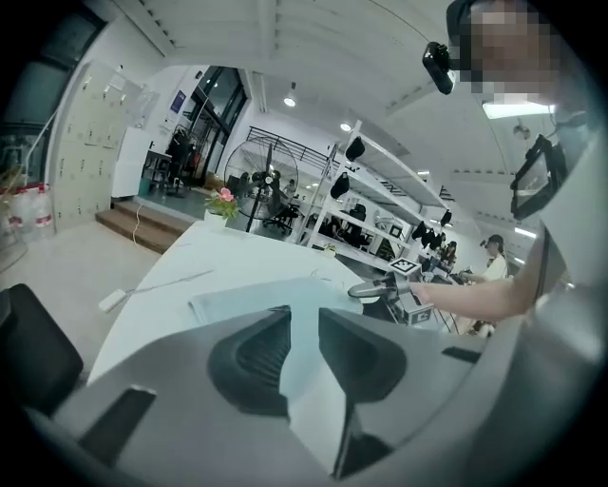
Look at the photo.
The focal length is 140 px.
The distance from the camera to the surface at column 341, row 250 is 161 cm.
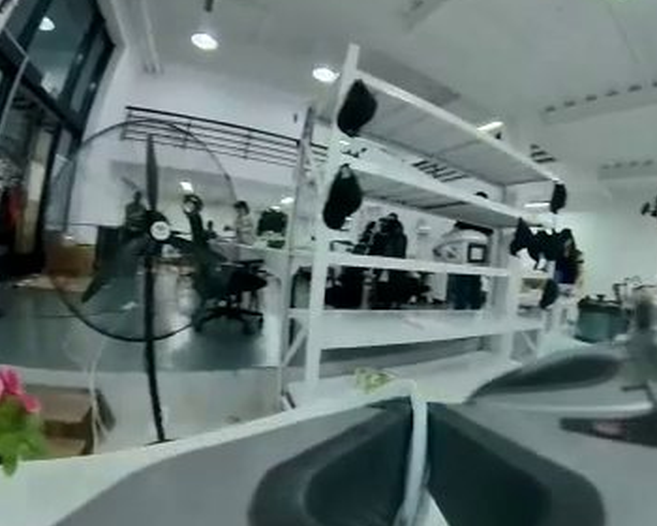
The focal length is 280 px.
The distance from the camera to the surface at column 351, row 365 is 199 cm.
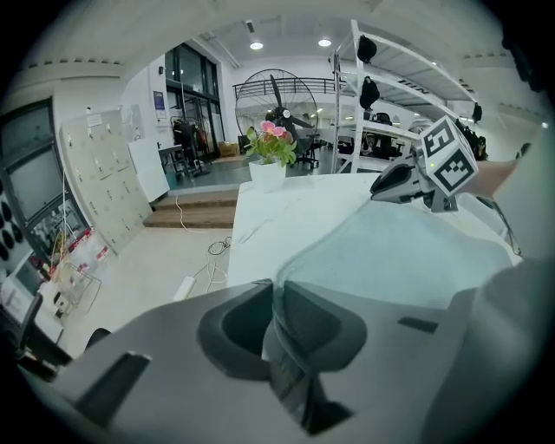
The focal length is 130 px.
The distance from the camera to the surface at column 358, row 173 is 44 cm.
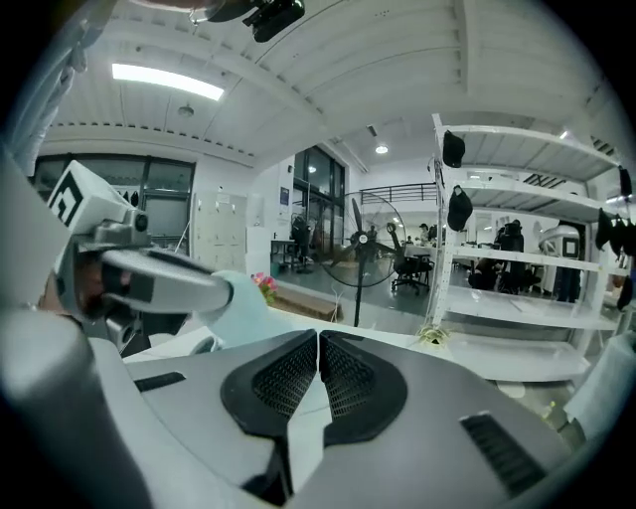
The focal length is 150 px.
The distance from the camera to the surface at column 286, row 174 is 367 cm.
